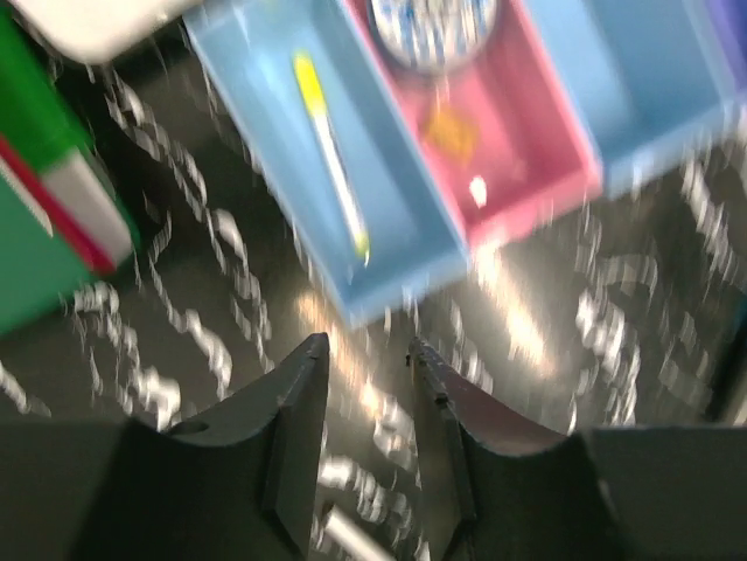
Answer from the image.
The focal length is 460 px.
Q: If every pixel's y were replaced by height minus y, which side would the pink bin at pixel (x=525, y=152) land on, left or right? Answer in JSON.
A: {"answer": "right"}
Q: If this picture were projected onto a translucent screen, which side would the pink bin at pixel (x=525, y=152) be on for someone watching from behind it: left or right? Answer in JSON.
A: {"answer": "left"}
